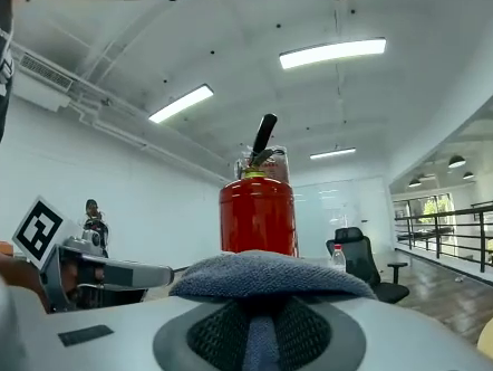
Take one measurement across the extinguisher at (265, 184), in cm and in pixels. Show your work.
Actual span ≈ 9.5 cm
Opposite edges: (224, 186), (288, 184)
Span in the image = √((288 − 224)² + (186 − 184)²) = 64 px
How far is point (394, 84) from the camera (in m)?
2.57
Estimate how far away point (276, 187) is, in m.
0.24
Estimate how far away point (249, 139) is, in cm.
488.4
